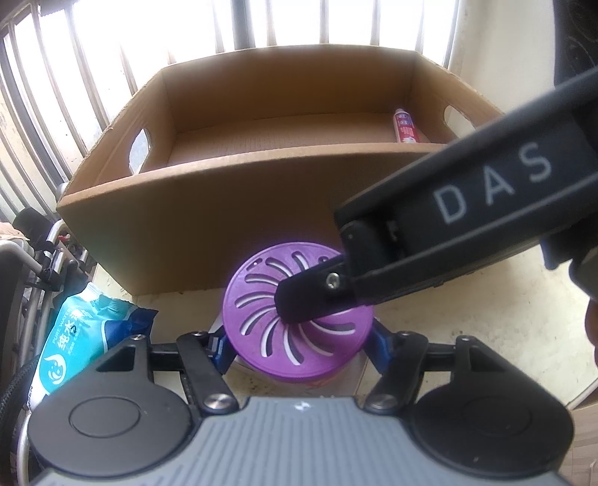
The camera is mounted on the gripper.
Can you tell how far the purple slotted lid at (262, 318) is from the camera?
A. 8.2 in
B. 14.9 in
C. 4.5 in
C. 4.5 in
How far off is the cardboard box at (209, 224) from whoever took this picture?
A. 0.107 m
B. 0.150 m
B. 0.150 m
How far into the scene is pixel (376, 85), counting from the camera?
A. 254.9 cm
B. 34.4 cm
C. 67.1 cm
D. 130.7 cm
B. 34.4 cm
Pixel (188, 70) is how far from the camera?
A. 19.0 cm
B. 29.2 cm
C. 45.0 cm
B. 29.2 cm
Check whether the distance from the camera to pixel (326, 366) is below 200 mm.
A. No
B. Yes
B. Yes
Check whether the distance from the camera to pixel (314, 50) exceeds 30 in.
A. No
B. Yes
A. No
